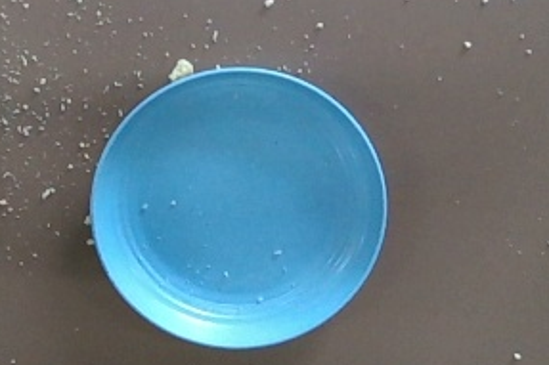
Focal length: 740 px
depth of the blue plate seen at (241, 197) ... 51 cm.
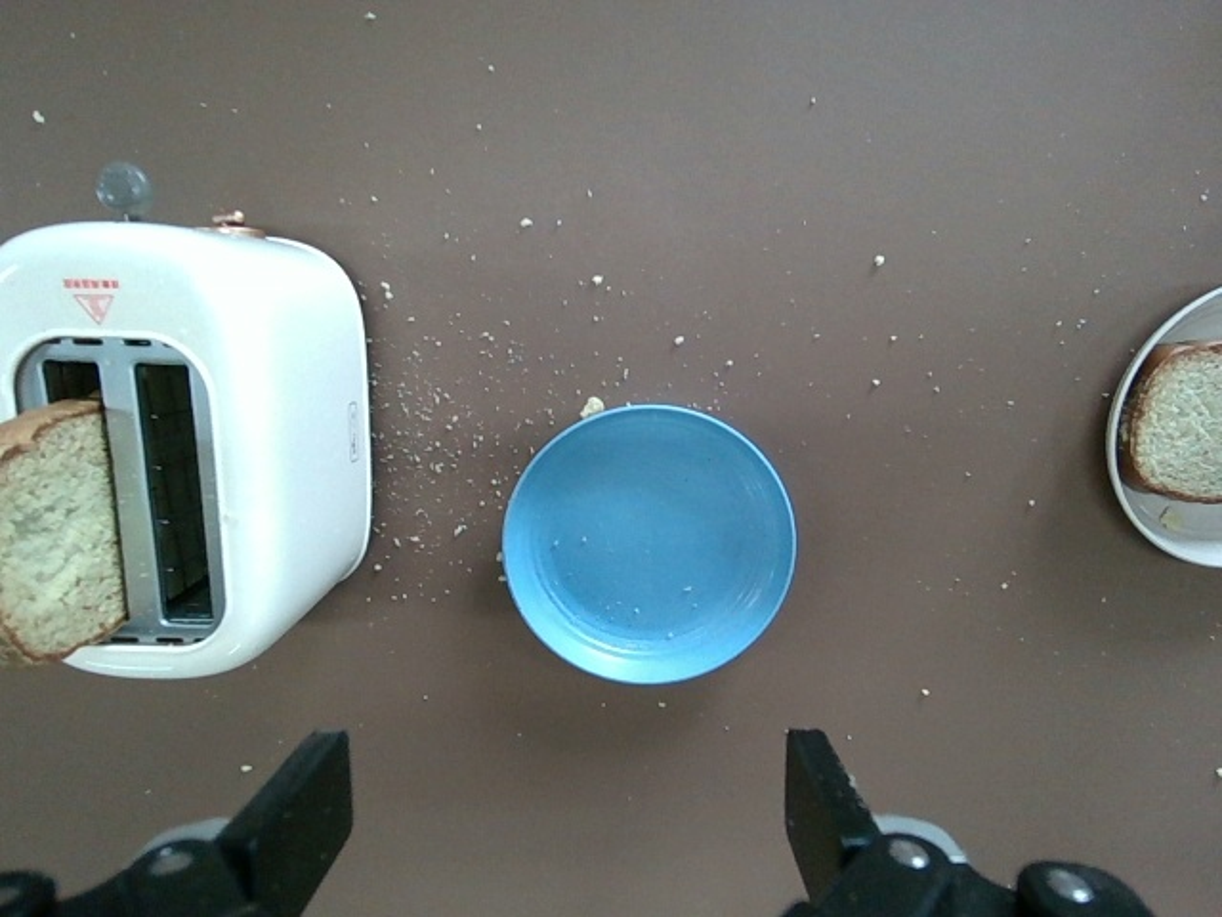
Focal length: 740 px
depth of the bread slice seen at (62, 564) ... 33 cm.
